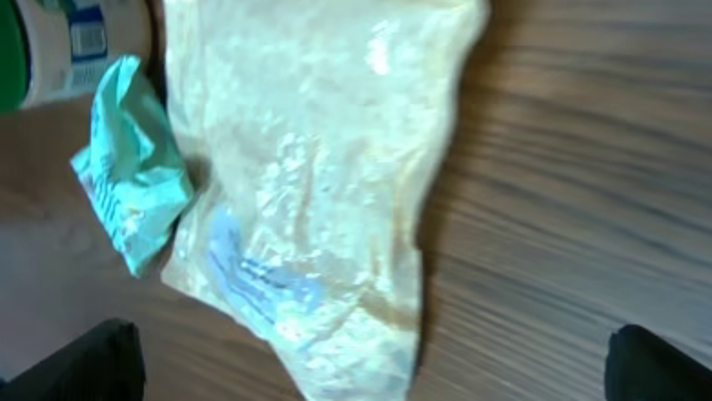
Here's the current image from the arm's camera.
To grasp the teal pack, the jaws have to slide left.
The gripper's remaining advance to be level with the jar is 16.0 cm.
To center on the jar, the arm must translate left.
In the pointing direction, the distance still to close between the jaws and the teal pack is 16.9 cm.
